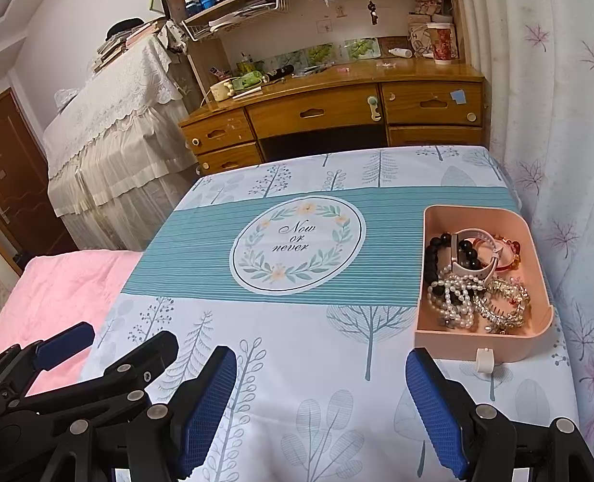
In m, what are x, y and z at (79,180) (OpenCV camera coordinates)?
(-1.386, -0.435, 1.478)

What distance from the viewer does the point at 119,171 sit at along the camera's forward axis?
1.32 metres

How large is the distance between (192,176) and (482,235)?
1.36 metres

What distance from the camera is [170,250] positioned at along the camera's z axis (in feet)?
1.74

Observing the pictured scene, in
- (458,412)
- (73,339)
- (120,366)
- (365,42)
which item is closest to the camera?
(458,412)

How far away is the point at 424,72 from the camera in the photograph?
0.81m

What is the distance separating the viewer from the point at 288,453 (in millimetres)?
216

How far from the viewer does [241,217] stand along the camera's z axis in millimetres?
526

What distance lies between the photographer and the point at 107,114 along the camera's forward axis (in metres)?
1.25

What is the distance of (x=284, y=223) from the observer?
470 mm

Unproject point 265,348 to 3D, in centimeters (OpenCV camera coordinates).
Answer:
(-3.6, 11.8, 31.0)

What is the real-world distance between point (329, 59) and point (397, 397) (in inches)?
60.40

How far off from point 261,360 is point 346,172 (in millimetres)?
375

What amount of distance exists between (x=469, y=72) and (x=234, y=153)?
976mm

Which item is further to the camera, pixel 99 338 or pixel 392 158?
pixel 392 158

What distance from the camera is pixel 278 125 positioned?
1.08m

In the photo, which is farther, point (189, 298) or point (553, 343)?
point (189, 298)

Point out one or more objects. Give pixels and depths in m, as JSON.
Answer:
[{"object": "tree-printed tabletop", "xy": [308, 406], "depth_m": 0.247}, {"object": "pink rectangular plastic tray", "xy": [481, 336], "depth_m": 0.197}]
